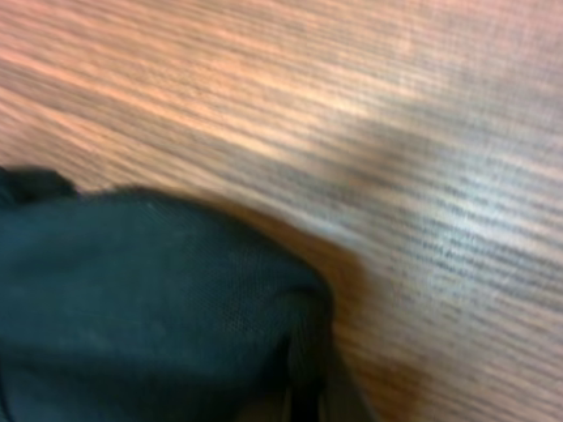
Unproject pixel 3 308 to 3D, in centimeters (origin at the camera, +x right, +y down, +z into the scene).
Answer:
(-9.5, 3.4, 15.0)

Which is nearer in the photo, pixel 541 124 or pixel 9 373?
pixel 541 124

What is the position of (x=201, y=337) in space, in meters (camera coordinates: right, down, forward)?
(-0.024, 0.039, 0.131)

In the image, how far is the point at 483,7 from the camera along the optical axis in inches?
4.84

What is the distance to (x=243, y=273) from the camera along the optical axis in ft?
0.418

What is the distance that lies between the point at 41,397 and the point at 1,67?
4.60 inches

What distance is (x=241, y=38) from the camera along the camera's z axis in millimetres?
139

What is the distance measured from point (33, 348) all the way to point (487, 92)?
0.552ft

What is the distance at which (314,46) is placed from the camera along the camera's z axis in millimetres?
133

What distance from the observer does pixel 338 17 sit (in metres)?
0.132

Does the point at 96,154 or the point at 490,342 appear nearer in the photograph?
the point at 490,342

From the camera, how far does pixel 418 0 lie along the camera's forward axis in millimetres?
127

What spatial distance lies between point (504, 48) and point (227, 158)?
0.296ft

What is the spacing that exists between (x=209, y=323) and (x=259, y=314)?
0.053ft

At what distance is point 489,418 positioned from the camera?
0.387ft

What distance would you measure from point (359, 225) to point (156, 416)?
0.088 m

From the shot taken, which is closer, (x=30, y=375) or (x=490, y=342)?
(x=490, y=342)

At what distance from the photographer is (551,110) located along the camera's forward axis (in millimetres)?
118

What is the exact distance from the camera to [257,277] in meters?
0.126

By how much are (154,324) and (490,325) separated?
0.333ft

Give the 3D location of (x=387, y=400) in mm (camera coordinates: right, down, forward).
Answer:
(32, 56, 124)
